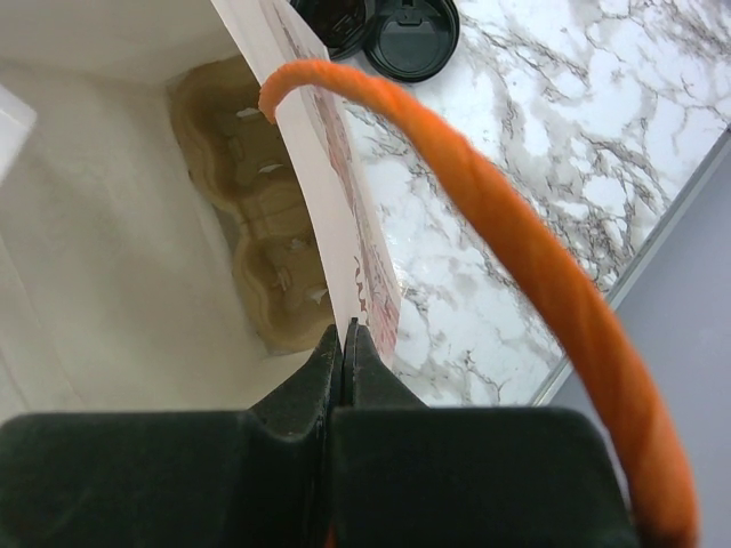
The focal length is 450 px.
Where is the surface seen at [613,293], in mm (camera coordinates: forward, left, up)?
(503, -277, -20)

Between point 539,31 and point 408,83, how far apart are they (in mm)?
162

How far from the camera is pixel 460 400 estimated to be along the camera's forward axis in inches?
18.38

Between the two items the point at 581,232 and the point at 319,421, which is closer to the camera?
the point at 319,421

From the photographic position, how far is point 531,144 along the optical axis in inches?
18.78

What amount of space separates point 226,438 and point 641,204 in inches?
22.52

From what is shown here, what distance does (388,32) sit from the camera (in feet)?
1.40

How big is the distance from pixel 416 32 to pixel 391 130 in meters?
0.10

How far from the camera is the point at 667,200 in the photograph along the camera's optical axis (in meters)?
0.51

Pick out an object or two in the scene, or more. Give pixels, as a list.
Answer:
- brown pulp cup carrier (257,257)
- orange cord handle (514,252)

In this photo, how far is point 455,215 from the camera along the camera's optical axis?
0.46 meters

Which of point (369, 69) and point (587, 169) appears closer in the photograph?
point (369, 69)

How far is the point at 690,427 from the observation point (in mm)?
372

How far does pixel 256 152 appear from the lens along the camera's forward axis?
310mm

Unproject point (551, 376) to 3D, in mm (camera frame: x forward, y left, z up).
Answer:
(485, -198, -108)

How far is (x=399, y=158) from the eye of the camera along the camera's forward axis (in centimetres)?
45.2

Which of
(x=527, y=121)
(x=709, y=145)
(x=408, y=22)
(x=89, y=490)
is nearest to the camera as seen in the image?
(x=89, y=490)

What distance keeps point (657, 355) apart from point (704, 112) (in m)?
0.29
